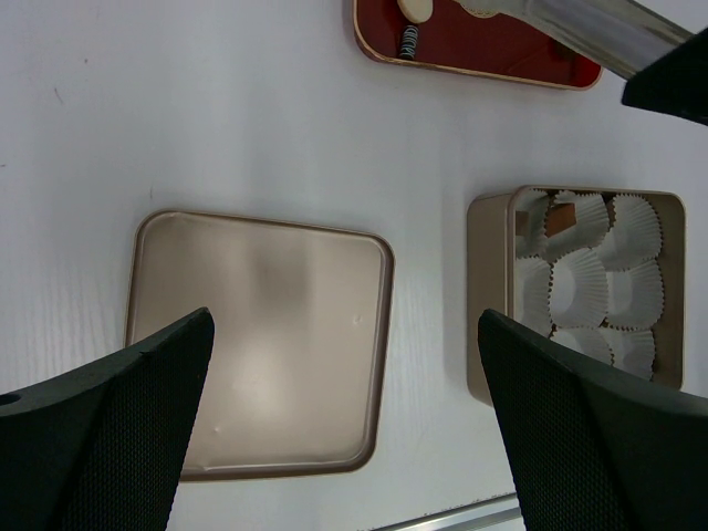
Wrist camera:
The camera sees the surface at x=180, y=32 at a depth of 30 cm.
The camera sees the surface at x=104, y=395 at a depth of 8 cm.
The camera sees the surface at x=623, y=316 at a depth of 40 cm.
